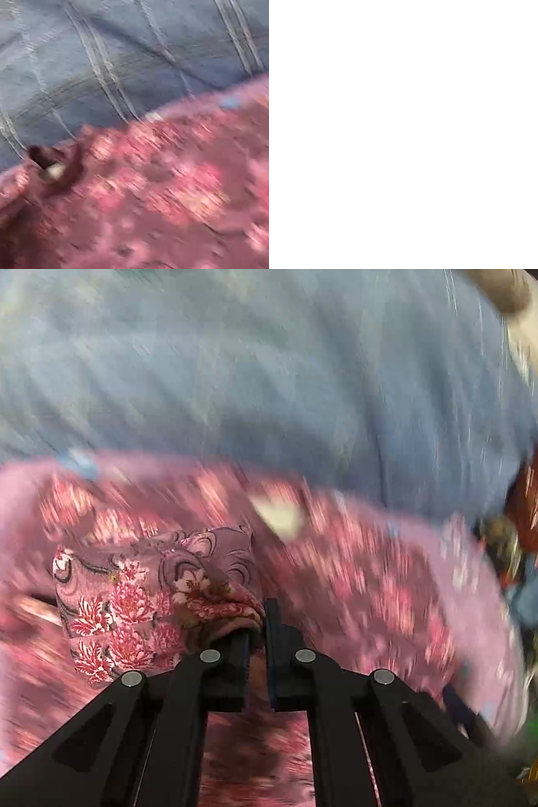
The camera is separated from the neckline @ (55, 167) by 320 mm.
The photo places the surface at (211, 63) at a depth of 301 mm.
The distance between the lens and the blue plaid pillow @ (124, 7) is 303 mm.
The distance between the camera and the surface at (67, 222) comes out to 243 mm.
